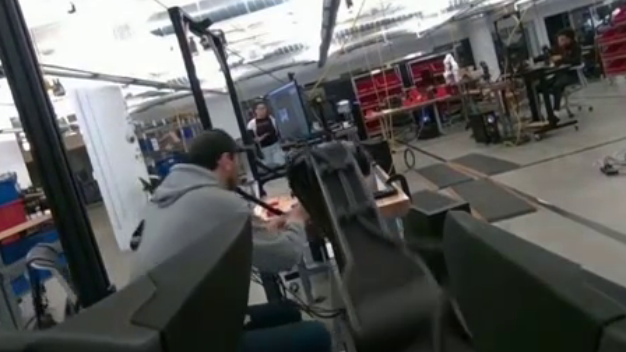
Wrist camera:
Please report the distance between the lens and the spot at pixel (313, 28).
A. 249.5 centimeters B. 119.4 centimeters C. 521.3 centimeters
C. 521.3 centimeters
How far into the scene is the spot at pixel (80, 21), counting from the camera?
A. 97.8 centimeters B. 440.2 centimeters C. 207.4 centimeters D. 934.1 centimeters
B. 440.2 centimeters
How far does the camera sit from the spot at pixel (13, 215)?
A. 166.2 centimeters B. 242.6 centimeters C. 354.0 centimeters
C. 354.0 centimeters
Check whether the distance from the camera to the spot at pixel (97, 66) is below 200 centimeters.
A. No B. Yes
A. No
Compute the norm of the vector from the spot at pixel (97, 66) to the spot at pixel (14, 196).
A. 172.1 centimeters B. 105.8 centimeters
A. 172.1 centimeters
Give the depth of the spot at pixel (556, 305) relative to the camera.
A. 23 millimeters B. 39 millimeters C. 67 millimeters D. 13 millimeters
C. 67 millimeters
